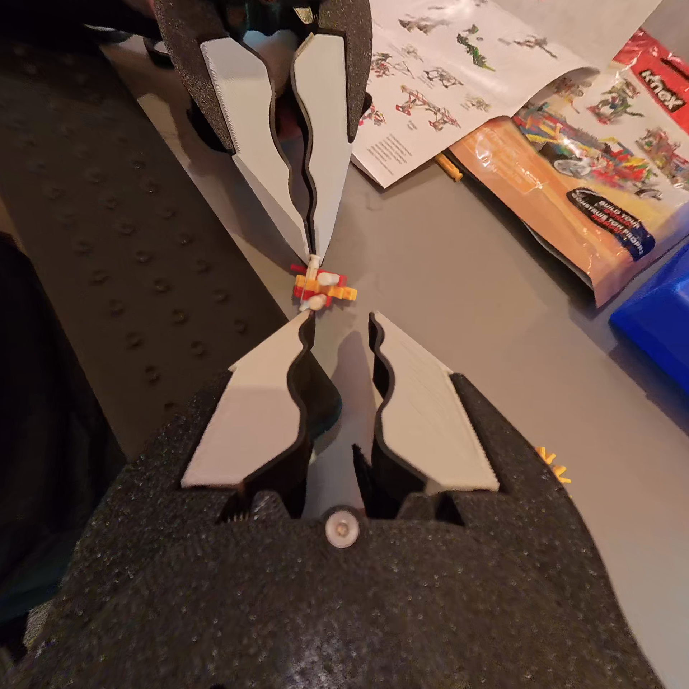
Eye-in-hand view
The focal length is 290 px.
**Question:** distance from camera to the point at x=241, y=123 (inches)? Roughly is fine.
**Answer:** It's roughly 5 in from the lens.

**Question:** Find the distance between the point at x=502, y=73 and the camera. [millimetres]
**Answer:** 255 mm.

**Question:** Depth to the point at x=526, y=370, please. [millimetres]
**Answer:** The depth is 184 mm.

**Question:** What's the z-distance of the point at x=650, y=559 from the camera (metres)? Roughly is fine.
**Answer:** The depth is 0.15 m.

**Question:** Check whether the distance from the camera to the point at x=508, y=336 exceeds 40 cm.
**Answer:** No

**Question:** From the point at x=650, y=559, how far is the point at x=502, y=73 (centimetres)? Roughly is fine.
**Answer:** Around 37 cm.

